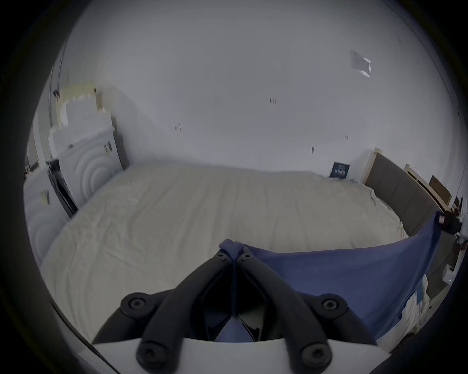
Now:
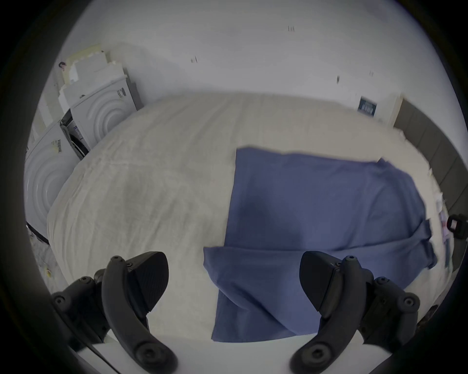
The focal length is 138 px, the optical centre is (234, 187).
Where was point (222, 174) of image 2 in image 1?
hidden
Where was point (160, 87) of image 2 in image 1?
[145, 148]
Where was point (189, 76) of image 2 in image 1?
[172, 144]
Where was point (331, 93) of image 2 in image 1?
[306, 163]
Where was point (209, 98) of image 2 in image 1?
[190, 178]
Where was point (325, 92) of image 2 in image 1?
[300, 163]
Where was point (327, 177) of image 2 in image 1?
hidden
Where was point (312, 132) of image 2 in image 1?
[280, 235]
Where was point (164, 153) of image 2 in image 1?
[154, 259]
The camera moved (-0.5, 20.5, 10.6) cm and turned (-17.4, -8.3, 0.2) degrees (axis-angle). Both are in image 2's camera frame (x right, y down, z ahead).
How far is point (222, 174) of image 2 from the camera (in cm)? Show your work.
In image 1: hidden, so can't triangulate
Depth by eye: about 27.9 cm
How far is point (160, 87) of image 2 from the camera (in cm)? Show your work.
In image 1: (145, 148)
Lens distortion: too large to triangulate
Depth by eye: about 83.7 cm
